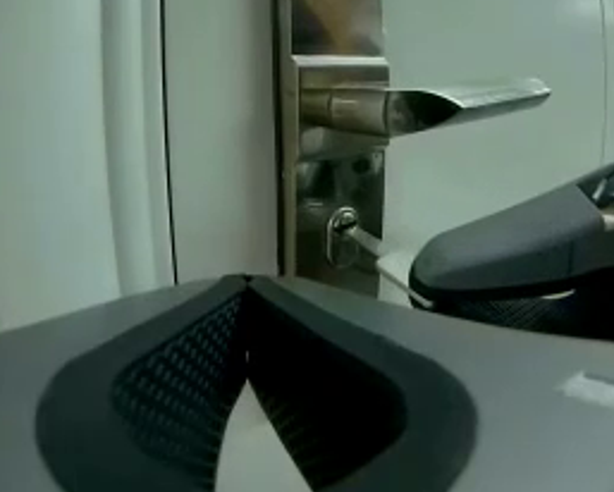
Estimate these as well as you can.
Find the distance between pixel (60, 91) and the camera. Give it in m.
Pixel (60, 91) sits about 0.111 m away.
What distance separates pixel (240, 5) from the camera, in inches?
Looks like 5.7 in.
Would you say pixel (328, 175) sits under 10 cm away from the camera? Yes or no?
No
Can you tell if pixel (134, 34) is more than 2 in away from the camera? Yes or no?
Yes
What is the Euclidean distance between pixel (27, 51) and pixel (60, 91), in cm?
It's about 2.1 cm.
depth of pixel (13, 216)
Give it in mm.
Somewhere near 116 mm.
